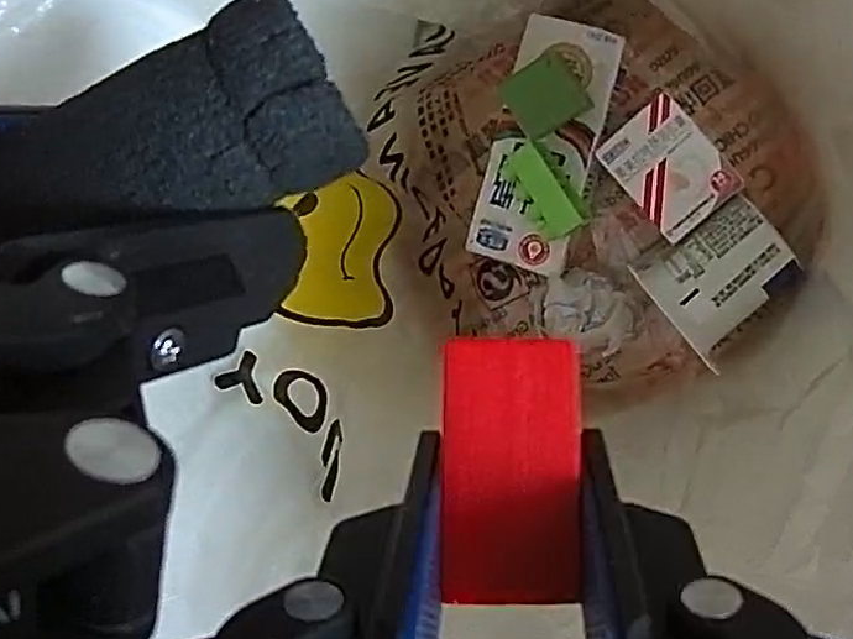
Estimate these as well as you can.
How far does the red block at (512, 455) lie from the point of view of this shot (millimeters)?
From where the picture was taken, the red block at (512, 455) is about 107mm away.
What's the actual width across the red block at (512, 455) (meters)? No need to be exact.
Side to side, the width of the red block at (512, 455) is about 0.02m.
